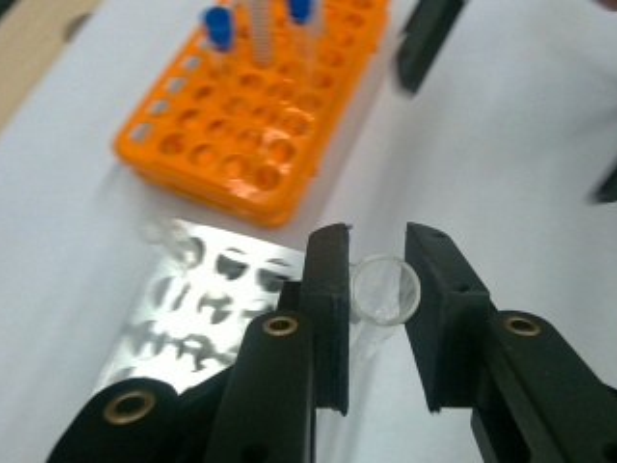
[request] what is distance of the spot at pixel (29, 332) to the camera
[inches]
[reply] That's 11.2 inches.
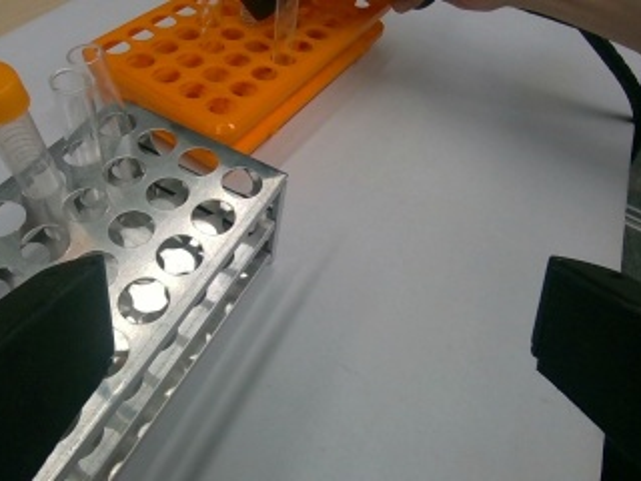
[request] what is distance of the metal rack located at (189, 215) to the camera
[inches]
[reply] That's 7.1 inches.
